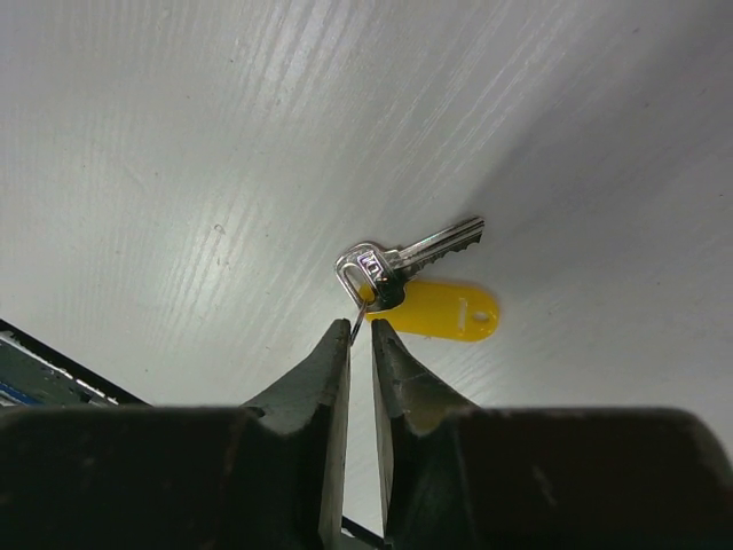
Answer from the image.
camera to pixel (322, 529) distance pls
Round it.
8 centimeters.
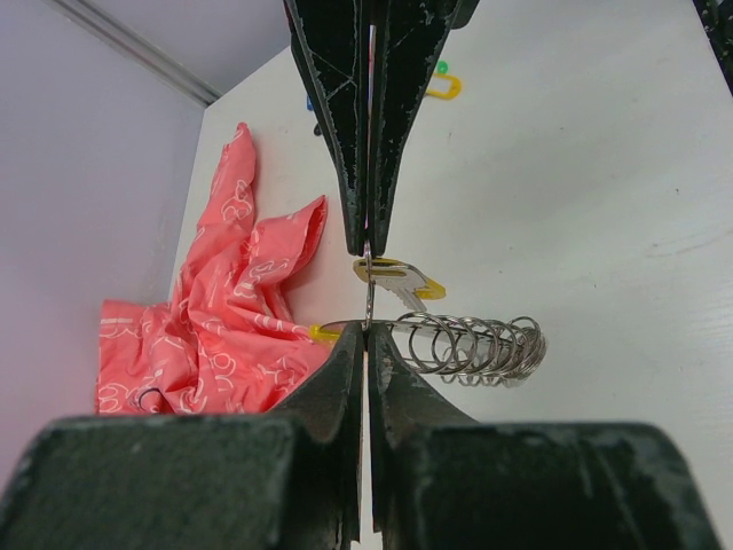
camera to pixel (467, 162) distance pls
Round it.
41 centimeters.
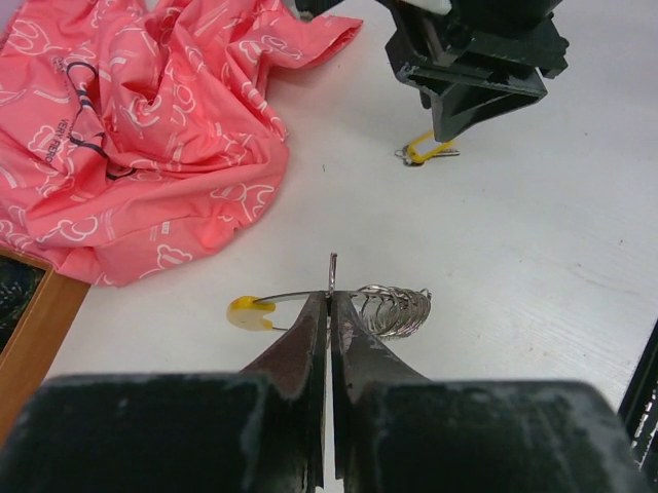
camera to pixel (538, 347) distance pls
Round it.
31 centimeters.
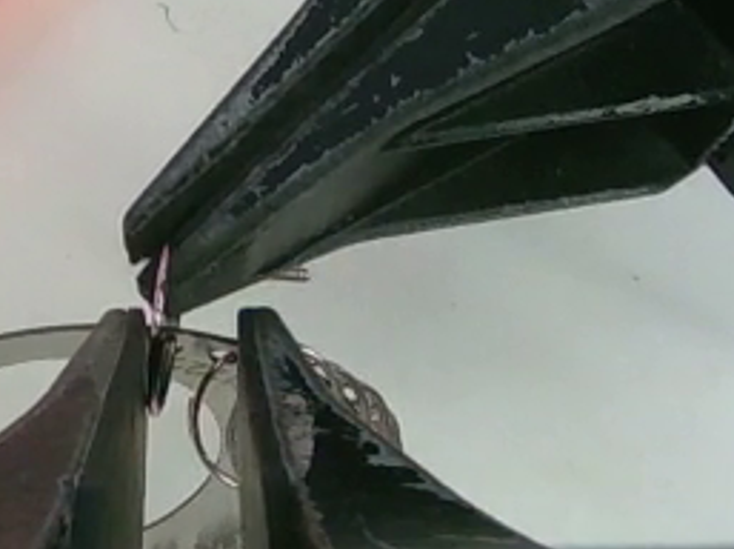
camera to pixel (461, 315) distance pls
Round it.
38 centimeters.
